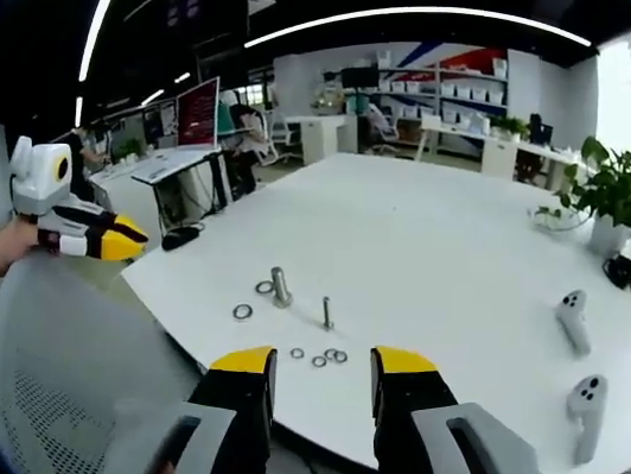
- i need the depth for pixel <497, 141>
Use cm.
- 213 centimetres
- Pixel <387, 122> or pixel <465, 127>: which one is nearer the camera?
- Pixel <465, 127>
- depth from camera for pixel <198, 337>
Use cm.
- 34 centimetres
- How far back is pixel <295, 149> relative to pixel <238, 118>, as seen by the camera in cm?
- 158 centimetres
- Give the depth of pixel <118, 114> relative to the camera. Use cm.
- 368 centimetres
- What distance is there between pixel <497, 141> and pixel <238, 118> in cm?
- 289 centimetres
